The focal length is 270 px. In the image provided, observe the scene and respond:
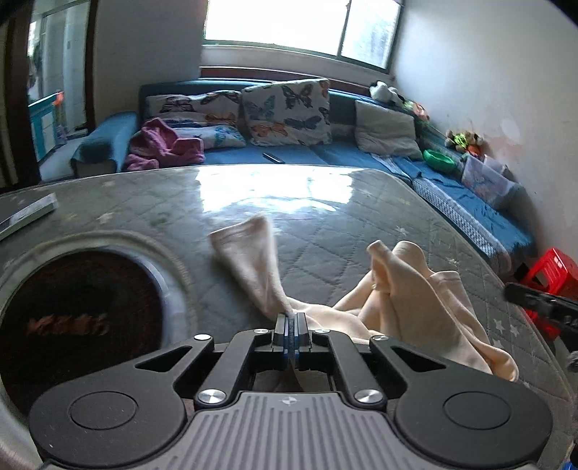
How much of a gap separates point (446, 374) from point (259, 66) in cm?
249.5

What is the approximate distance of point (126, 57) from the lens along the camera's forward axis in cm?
107.3

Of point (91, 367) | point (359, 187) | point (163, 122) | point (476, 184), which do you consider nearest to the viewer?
point (91, 367)

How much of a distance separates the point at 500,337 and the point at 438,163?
5.814ft

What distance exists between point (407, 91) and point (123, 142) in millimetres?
2524

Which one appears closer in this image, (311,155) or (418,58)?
(311,155)

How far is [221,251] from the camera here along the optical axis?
0.905 ft

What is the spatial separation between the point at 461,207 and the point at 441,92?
1.33 meters

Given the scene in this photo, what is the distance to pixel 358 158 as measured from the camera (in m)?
1.58

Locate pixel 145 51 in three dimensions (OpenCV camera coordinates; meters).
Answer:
(-0.889, -1.256, 1.106)

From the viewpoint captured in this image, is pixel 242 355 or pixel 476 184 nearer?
pixel 242 355

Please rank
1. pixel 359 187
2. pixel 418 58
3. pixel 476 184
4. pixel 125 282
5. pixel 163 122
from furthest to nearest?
pixel 418 58, pixel 476 184, pixel 163 122, pixel 359 187, pixel 125 282

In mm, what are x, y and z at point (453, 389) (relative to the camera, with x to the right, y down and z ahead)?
(46, 38, 58)

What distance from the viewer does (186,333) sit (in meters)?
0.21

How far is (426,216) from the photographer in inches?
17.88

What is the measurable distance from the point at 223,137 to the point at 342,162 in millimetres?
689

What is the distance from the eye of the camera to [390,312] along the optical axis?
21.8 centimetres

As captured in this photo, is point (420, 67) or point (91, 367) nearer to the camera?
point (91, 367)

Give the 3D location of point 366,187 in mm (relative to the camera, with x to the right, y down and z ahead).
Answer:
(149, -131, 497)

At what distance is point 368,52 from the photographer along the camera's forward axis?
6.859 feet

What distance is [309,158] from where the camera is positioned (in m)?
1.44

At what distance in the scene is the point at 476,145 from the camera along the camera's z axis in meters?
1.56

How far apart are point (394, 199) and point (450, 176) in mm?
1593
